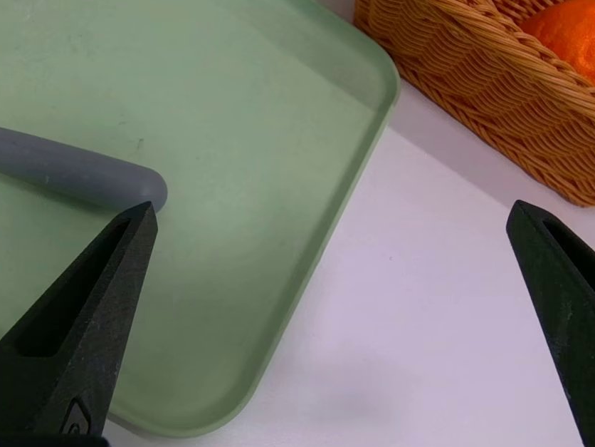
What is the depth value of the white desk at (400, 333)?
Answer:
25.1 cm
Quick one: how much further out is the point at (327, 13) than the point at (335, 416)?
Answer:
8.8 cm
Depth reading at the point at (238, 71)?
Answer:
27.6 cm
